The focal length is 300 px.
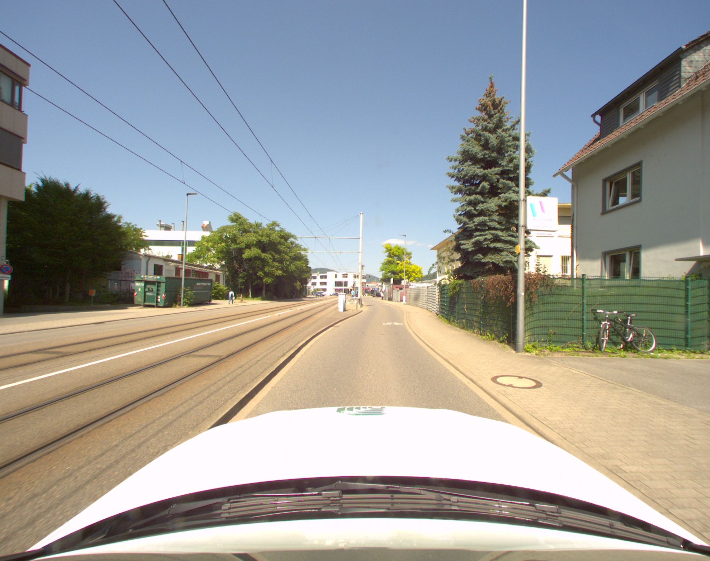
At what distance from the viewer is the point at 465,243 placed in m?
15.2

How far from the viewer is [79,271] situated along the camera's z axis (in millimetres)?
23936

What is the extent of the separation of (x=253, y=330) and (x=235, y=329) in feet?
2.14

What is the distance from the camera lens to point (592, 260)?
1306cm

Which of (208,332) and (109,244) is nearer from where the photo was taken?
(208,332)

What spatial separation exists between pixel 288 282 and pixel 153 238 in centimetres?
2345

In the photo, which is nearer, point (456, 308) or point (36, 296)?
point (456, 308)

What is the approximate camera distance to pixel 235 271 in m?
49.6

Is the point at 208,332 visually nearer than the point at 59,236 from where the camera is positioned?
Yes

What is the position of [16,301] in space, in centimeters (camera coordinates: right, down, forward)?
(-2694, 171, 2418)

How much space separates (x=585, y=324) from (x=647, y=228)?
6.18 meters

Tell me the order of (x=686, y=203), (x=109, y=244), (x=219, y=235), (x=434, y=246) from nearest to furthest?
(x=686, y=203), (x=109, y=244), (x=434, y=246), (x=219, y=235)

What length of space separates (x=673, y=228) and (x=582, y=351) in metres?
6.43

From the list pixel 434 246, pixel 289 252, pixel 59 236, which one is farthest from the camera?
pixel 289 252

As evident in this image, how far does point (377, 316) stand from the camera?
19.2 metres

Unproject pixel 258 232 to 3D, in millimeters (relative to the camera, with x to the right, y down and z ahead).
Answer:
(-13917, -6800, 44032)

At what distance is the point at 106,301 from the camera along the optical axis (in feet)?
79.2

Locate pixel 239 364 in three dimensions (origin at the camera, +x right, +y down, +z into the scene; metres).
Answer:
(-2.19, 1.58, 5.70)

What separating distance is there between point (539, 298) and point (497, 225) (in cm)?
783

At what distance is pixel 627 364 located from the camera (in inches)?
233

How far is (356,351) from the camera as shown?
25.3 ft

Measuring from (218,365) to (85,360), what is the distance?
2.59m

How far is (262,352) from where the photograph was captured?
6.86 m
